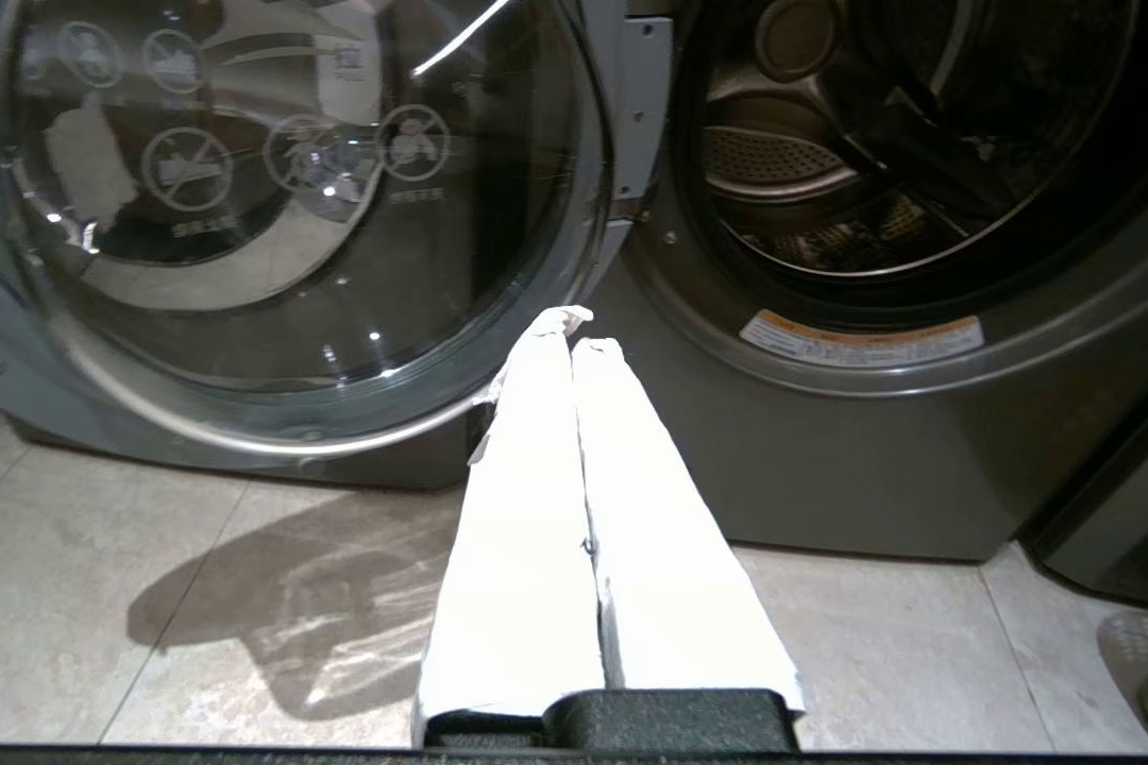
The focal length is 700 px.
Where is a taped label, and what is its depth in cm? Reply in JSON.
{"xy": [832, 349], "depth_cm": 72.5}
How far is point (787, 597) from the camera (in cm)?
86.2
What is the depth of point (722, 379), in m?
0.733
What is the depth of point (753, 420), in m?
0.762
